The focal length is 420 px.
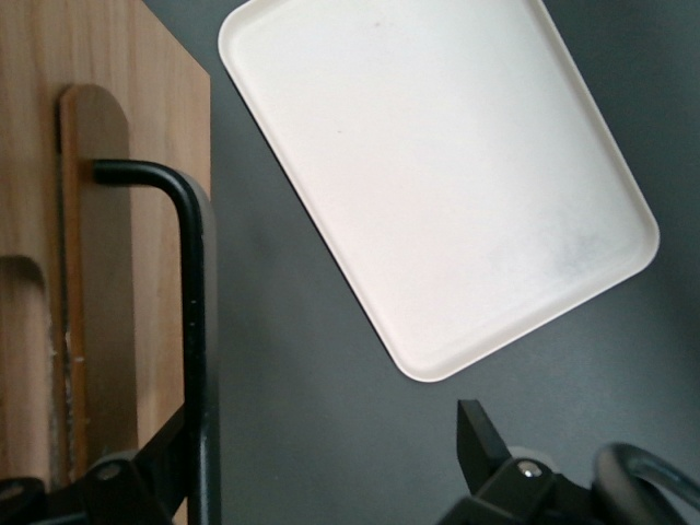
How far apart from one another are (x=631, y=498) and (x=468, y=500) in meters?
0.04

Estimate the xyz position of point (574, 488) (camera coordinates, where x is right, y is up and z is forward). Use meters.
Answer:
(0.051, -0.052, 0.097)

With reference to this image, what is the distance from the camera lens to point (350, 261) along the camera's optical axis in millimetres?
393

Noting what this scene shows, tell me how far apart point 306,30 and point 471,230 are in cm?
23.5

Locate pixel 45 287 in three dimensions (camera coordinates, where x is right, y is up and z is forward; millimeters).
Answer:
(-87, -7, 118)

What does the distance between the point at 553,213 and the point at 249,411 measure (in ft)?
1.13

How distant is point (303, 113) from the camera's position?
1.252 ft

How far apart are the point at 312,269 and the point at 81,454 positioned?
0.28 m

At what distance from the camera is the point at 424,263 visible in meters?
0.39

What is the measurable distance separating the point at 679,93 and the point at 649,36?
5.8cm

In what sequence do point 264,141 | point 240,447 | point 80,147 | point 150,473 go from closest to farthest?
point 150,473, point 80,147, point 264,141, point 240,447

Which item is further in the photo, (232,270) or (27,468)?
(232,270)

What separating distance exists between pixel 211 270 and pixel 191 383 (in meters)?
0.03

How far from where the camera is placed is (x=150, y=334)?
164mm

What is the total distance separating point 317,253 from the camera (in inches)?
15.51

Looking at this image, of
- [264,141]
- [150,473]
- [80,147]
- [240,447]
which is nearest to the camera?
[150,473]

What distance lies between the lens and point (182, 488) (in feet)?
0.39

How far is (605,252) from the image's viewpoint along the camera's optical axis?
39.0 cm

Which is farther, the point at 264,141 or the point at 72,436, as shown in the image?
the point at 264,141

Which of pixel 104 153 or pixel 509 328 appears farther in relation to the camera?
pixel 509 328

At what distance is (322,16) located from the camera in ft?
1.23

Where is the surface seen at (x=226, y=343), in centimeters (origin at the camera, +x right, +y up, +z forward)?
(-12.3, -7.8, 40.3)

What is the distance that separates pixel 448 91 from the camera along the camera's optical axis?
38.0cm
